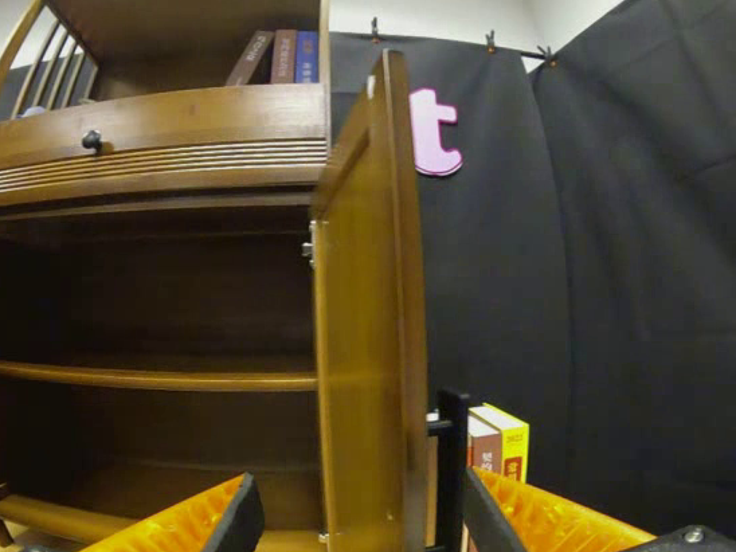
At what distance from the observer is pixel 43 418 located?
0.62 m

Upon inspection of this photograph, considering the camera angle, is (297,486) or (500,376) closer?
(297,486)

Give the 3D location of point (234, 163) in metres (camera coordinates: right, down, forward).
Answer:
(-0.145, -0.140, 0.438)

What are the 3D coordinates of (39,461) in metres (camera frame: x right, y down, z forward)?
(-0.614, 0.398, 0.560)

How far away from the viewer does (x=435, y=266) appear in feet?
3.48

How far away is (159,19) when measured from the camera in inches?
27.05

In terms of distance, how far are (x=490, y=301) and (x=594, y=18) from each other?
1705mm

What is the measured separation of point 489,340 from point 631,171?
61.3cm

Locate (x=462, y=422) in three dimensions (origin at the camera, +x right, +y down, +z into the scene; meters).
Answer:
(0.050, 0.086, 0.208)

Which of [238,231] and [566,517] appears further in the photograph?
[238,231]

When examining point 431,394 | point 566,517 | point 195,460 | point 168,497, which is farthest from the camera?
point 431,394

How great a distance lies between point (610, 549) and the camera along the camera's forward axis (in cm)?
7.3

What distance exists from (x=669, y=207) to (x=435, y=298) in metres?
0.62

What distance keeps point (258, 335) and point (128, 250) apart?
1.111 ft

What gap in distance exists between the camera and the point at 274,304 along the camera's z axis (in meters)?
0.80

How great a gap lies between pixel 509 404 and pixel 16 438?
110.8 cm

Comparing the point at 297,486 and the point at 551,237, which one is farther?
the point at 551,237

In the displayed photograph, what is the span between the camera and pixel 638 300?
34.53 inches

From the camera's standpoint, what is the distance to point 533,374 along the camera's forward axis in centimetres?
104.2

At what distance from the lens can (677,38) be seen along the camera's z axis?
26.11 inches

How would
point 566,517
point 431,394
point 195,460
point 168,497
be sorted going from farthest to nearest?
point 431,394, point 195,460, point 168,497, point 566,517

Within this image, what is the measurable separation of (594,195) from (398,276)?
3.556 ft

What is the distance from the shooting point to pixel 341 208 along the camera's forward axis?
0.30m
